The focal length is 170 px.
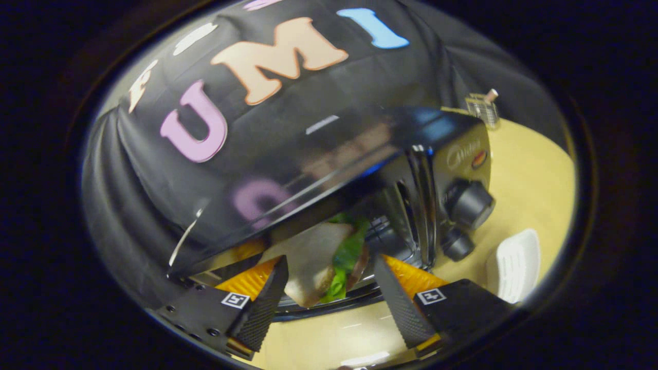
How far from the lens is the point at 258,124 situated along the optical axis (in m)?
0.456

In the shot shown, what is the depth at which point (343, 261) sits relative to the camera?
0.138m

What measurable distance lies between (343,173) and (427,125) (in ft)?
0.183

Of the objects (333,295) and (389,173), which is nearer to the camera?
(389,173)

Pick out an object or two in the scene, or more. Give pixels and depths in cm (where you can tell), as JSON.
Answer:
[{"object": "white ridged tray", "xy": [513, 264]}, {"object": "tan table", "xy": [529, 169]}, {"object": "black toaster oven", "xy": [360, 149], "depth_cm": 8.5}, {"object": "small wire basket", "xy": [483, 109]}]

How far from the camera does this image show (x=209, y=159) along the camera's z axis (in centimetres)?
48.5

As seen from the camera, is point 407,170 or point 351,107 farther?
point 351,107

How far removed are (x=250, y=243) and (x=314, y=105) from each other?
1.670ft

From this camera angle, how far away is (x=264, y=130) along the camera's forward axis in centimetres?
47.3

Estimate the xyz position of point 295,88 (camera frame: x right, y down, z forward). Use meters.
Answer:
(-0.115, -0.359, 0.411)

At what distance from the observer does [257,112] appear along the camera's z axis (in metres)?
0.432

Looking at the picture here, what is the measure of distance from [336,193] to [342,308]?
186 millimetres

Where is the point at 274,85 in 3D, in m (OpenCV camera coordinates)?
(-0.179, -0.371, 0.388)

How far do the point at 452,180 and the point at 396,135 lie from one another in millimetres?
39

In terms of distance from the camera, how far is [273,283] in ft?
0.309

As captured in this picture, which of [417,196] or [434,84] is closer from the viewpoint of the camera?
[417,196]

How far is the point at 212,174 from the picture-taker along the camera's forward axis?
52.1 cm

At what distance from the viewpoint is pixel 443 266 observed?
164mm
